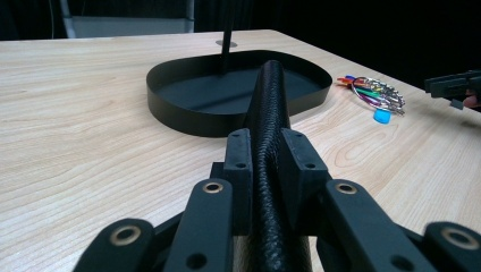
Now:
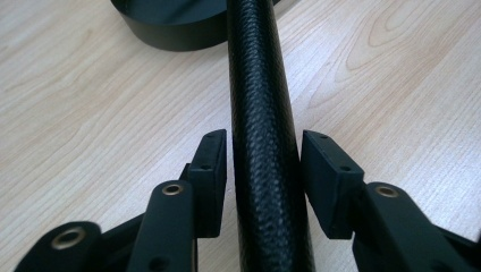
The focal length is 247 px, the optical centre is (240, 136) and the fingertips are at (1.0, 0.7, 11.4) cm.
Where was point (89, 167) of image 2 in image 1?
[68, 204]
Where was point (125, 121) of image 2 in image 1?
[123, 173]
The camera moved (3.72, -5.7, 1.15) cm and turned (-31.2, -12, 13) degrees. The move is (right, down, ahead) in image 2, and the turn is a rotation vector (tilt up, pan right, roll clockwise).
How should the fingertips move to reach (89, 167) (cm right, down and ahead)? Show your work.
In image 1: (68, 204)
Lens distortion: small
Without the rotation = (68, 204) rotated by (31.2, 12, -13) degrees = (142, 94)
Disparity in y = 94 − 167 = -73 px
Pixels from centre = 94 − 136 = -42 px
Depth = (focal length × move down − pixels from centre × move ahead) / disparity = (247 × (-5.7) − (-42) × 1.15) / (-73) = (-1407.9 − (-48.3)) / (-73) = -1359.6 / (-73) = 18.6 cm
Right of the camera = (x − centre x) × depth / focal length = (89 − 240) × 18.6 / 247 = -11.4 cm
Down from the camera = (y − centre y) × depth / focal length = (167 − 136) × 18.6 / 247 = 2.3 cm
Offset = (right, down, depth) − fingertips = (-11.4, 2.3, 18.6) − (1.0, 0.7, 11.4) = (-12.4, 1.6, 7.2) cm
Between the fingers? no
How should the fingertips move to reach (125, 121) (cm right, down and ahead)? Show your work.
In image 1: (123, 173)
Lens distortion: small
Without the rotation = (123, 173) rotated by (31.2, 12, -13) degrees = (174, 56)
Disparity in y = 56 − 121 = -65 px
Pixels from centre = 56 − 136 = -80 px
Depth = (focal length × move down − pixels from centre × move ahead) / disparity = (247 × (-5.7) − (-80) × 1.15) / (-65) = (-1407.9 − (-92)) / (-65) = -1315.9 / (-65) = 20.2 cm
Right of the camera = (x − centre x) × depth / focal length = (125 − 240) × 20.2 / 247 = -9.4 cm
Down from the camera = (y − centre y) × depth / focal length = (121 − 136) × 20.2 / 247 = -1.2 cm
Offset = (right, down, depth) − fingertips = (-9.4, -1.2, 20.2) − (1.0, 0.7, 11.4) = (-10.4, -1.9, 8.8) cm
Between the fingers? no
